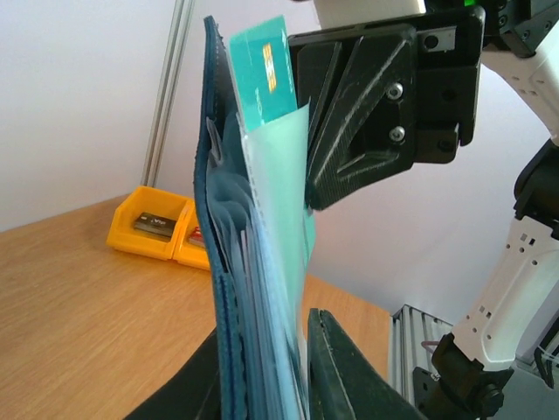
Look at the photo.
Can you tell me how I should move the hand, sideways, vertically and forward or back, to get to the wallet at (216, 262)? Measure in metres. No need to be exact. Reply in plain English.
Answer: Looks like 0.01 meters left, 0.03 meters up and 0.02 meters back.
